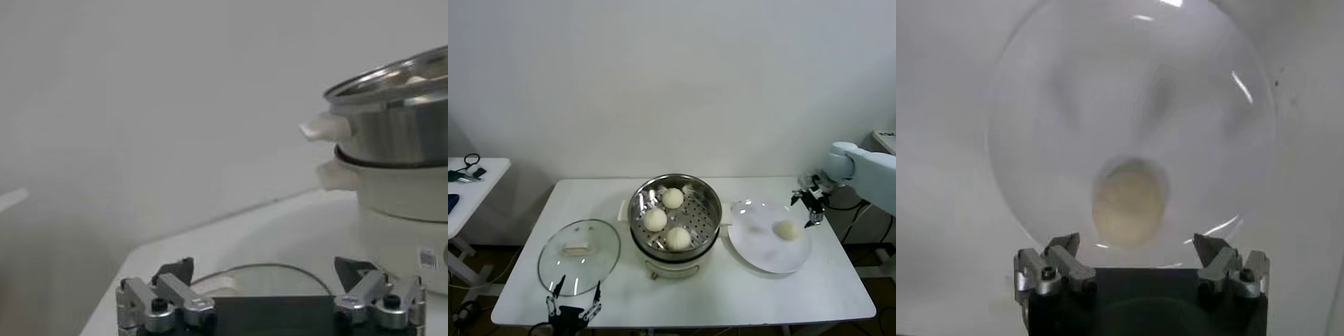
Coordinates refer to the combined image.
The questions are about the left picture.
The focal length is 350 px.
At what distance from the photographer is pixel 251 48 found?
68.3 cm

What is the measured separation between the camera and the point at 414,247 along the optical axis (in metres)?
0.33

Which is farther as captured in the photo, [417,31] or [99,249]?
[99,249]

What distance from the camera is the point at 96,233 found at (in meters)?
0.78

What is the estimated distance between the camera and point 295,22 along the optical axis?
26.34 inches

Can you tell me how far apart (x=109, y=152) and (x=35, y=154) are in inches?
5.96

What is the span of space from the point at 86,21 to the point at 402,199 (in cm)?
63.6

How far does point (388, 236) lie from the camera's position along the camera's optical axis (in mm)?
359

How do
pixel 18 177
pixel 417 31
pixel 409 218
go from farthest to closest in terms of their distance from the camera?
1. pixel 18 177
2. pixel 417 31
3. pixel 409 218

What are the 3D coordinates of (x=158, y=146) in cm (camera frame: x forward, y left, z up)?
(73.3, 13.3, 4.3)

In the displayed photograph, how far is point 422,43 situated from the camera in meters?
0.67

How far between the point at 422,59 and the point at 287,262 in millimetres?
349

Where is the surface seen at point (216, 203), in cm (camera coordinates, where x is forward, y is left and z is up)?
(75.7, 1.6, -7.6)

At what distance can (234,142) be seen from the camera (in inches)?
28.57

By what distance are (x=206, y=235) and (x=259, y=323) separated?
56.0 centimetres

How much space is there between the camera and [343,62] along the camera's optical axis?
682 millimetres

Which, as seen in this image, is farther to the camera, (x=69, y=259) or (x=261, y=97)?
(x=69, y=259)
